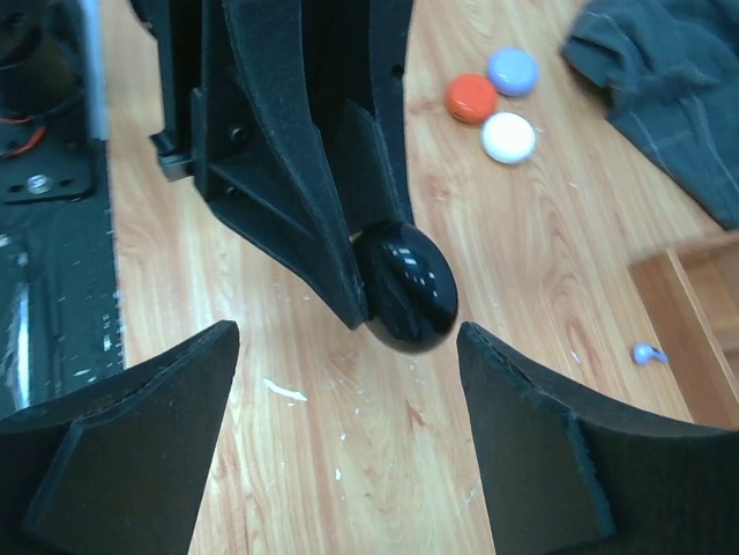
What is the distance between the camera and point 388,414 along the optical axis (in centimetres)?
34.2

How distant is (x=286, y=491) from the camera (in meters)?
0.32

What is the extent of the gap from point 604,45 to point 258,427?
1.508 ft

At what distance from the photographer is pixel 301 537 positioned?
30.9 cm

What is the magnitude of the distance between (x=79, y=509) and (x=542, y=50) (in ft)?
1.78

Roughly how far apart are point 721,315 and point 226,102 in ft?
1.52

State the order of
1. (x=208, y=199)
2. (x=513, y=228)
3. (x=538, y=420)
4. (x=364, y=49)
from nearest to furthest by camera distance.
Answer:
(x=538, y=420) → (x=364, y=49) → (x=208, y=199) → (x=513, y=228)

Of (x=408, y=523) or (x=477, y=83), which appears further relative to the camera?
(x=477, y=83)

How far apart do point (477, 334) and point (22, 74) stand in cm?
36.9

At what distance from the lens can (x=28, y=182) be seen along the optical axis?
346 mm

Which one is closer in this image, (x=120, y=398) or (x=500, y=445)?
(x=120, y=398)

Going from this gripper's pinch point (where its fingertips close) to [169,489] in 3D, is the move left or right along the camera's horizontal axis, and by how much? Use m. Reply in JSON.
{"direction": "left", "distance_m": 0.037}

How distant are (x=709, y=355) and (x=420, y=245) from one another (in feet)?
1.07

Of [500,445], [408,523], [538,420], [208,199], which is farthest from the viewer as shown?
[408,523]

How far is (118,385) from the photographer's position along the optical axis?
0.295 ft

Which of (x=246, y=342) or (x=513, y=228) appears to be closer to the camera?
(x=246, y=342)

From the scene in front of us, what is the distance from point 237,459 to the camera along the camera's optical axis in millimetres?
318

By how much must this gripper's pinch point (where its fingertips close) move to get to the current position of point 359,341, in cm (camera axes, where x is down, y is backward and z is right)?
(3.3, -20.6, 0.1)

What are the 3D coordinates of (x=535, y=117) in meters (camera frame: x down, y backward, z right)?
(-0.157, -0.447, 0.169)

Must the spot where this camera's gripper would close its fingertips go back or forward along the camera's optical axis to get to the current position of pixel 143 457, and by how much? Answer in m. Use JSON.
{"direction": "back", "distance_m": 0.062}

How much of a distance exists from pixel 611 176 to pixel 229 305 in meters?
0.38

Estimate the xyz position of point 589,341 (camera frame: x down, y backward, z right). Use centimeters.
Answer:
(5.8, -38.4, 19.2)

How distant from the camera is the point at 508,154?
412 millimetres

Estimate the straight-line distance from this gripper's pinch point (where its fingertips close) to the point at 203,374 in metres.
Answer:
0.05

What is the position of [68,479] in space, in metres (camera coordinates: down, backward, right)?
(0.030, -0.065, -0.044)

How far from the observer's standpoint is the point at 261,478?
31.6cm

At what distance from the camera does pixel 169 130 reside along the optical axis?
6.42 inches
